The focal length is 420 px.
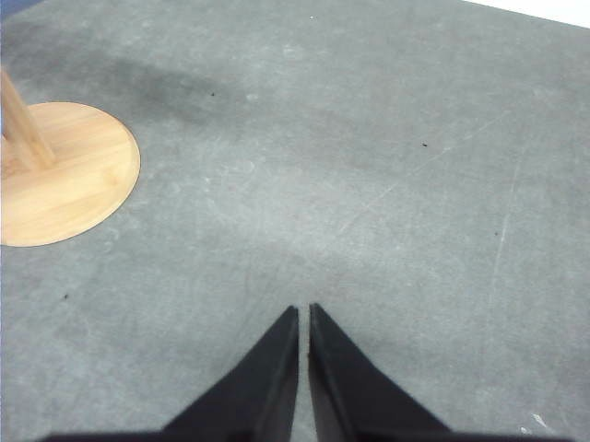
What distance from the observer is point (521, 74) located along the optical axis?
504 millimetres

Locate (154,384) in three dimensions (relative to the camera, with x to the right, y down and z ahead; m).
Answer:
(-0.100, 0.111, 0.283)

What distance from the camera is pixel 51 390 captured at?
275 millimetres

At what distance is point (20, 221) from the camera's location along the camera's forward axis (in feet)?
1.064

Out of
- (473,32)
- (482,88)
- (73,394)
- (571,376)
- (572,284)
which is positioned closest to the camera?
(73,394)

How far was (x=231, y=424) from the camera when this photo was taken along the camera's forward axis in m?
0.069

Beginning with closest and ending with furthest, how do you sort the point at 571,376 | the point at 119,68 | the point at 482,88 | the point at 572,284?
1. the point at 571,376
2. the point at 572,284
3. the point at 119,68
4. the point at 482,88

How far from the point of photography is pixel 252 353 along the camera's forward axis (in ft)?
0.311

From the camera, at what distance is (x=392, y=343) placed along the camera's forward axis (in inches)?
12.35

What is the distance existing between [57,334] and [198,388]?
107 millimetres

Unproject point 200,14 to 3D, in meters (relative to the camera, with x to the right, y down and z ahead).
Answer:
(-0.124, -0.249, 0.507)

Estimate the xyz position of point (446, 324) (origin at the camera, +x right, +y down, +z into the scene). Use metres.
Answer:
(0.112, 0.082, 0.326)

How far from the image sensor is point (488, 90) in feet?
1.580

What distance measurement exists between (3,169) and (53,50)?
0.177 metres

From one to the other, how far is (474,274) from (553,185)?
144mm

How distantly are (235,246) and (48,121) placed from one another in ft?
0.686

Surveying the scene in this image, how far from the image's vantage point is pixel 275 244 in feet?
1.143

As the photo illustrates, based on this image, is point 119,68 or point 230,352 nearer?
point 230,352

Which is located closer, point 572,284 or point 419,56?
point 572,284

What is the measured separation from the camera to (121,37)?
1.541 ft

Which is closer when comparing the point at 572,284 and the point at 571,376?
the point at 571,376

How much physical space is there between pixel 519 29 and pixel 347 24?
0.769 ft

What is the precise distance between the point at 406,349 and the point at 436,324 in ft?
0.110
